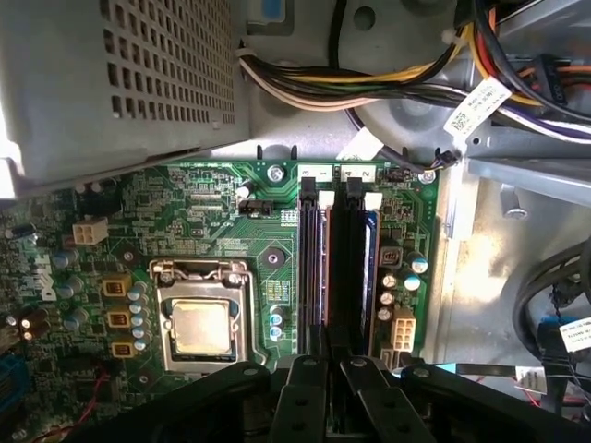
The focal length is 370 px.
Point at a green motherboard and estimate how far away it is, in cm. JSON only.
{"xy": [191, 221], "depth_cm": 18.3}
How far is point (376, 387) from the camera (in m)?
0.102
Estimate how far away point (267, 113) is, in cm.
17.7
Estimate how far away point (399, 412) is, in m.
0.085
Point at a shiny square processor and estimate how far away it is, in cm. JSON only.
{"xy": [201, 322], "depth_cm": 19.2}
